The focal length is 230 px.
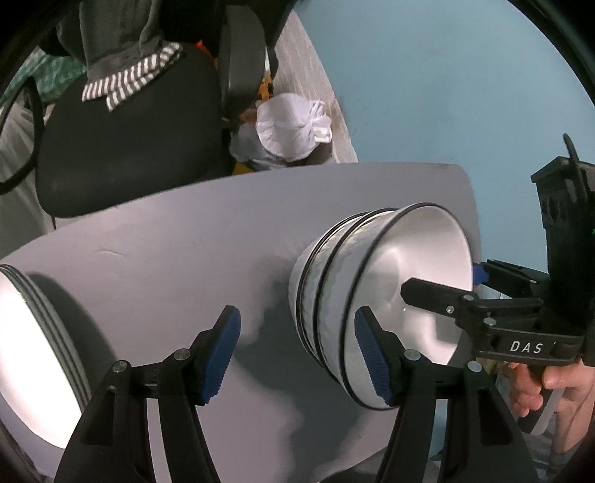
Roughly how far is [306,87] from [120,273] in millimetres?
748

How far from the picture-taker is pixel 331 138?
1.939 feet

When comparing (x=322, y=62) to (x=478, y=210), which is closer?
(x=478, y=210)

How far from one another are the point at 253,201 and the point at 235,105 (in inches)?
7.21

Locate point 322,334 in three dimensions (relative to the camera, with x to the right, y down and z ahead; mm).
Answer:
(11, 37, 95)

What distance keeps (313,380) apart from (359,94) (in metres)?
0.563

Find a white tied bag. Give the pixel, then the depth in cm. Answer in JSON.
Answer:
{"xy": [293, 130], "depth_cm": 53.6}

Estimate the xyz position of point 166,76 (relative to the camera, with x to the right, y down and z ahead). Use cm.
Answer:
(-27.5, -36.7, 31.6)

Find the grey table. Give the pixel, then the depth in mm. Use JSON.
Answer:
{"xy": [178, 237], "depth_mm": 149}

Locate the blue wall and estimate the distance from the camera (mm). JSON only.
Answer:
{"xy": [446, 93], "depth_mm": 247}

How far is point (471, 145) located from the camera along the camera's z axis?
0.252 meters

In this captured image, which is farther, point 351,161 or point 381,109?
point 351,161

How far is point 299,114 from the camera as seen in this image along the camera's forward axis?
517mm

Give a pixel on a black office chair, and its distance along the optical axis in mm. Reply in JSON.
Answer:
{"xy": [130, 123], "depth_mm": 302}

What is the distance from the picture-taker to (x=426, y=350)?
133 mm

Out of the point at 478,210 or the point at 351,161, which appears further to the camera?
the point at 351,161

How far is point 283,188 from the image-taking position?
17.6 cm

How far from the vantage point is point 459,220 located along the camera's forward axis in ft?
0.852

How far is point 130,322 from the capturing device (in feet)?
0.440

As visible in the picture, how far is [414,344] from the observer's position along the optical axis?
0.141 m

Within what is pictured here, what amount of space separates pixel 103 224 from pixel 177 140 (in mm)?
287
